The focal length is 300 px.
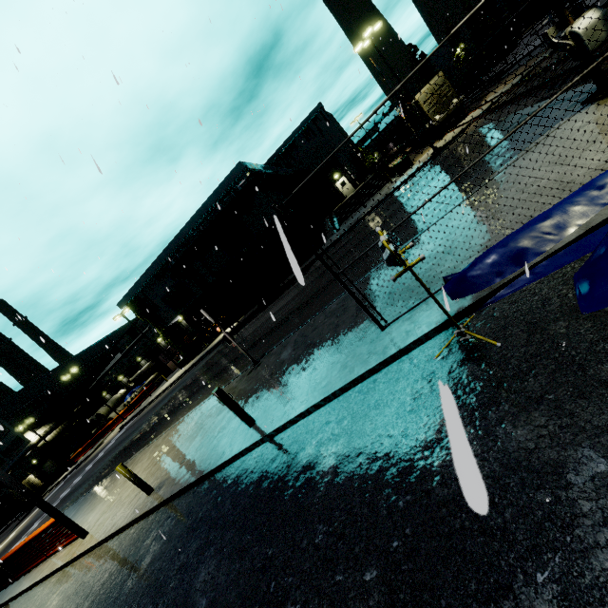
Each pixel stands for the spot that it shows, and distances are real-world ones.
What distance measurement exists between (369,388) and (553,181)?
5059mm

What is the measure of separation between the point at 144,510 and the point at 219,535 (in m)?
4.35

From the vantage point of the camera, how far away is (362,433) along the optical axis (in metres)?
4.24

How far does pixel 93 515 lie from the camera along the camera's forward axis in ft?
37.8

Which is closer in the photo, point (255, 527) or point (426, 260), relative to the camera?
point (255, 527)

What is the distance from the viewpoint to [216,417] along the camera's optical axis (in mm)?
9711

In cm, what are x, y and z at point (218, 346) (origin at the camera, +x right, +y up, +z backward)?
(-831, -413, -2970)

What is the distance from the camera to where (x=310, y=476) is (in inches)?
171

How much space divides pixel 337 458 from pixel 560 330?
3085 millimetres

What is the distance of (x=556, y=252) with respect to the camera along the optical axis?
4059 mm

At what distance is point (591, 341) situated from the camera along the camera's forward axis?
9.48 feet

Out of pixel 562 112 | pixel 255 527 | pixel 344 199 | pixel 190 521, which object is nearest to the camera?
pixel 255 527

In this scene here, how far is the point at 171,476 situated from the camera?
8375 mm

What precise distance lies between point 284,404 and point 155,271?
31.3 metres

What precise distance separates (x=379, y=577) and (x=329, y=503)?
3.65 feet

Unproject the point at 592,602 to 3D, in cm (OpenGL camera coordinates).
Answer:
(163, -169, -171)

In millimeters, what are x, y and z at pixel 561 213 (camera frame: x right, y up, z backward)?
(3626, 1275, -4273)

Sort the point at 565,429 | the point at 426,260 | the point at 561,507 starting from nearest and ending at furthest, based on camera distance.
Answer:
the point at 561,507 → the point at 565,429 → the point at 426,260

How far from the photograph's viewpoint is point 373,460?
371cm

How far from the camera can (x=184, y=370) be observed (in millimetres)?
34031

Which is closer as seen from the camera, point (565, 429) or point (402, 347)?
point (565, 429)

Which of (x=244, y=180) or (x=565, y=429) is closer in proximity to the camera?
(x=565, y=429)

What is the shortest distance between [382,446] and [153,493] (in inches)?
303
